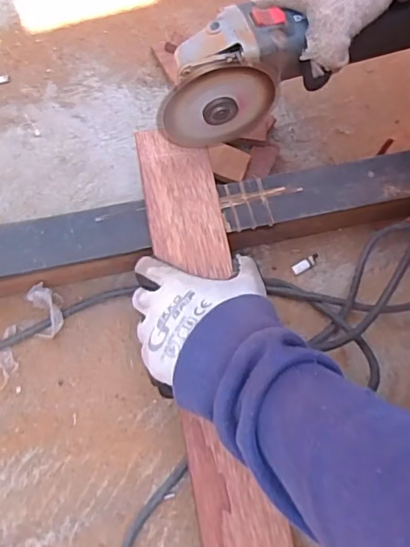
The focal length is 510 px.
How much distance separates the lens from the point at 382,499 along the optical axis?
24.2 cm

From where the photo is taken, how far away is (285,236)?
0.541 meters

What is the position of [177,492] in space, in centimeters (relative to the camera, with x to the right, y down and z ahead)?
(-2.6, 17.6, 47.0)

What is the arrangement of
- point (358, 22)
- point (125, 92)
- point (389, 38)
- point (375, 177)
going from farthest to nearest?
point (125, 92) → point (375, 177) → point (389, 38) → point (358, 22)

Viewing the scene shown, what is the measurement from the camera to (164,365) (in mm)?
399

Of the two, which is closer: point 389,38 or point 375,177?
point 389,38

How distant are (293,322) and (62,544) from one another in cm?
27.2

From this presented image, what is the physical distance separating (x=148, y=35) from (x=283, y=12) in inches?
9.51

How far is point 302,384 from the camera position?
1.053 feet

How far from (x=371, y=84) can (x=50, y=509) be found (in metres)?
0.552

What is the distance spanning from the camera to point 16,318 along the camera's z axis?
48.1cm

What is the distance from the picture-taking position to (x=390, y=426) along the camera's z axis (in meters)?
0.274

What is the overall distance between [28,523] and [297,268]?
32.3 centimetres

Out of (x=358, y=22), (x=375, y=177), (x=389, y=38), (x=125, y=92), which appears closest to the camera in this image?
(x=358, y=22)

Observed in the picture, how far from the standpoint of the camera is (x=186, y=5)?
1.998ft

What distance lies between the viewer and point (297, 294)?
0.521 m

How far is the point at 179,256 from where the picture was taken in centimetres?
44.2

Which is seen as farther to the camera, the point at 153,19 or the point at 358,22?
the point at 153,19

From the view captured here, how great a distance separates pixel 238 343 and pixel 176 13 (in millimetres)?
445

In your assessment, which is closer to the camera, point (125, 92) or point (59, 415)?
point (59, 415)

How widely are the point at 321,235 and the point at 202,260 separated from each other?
164 millimetres

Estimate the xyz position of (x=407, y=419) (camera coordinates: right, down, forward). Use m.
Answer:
(0.095, 0.066, 0.276)

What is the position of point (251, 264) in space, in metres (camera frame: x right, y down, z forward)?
(0.038, -0.011, 0.446)
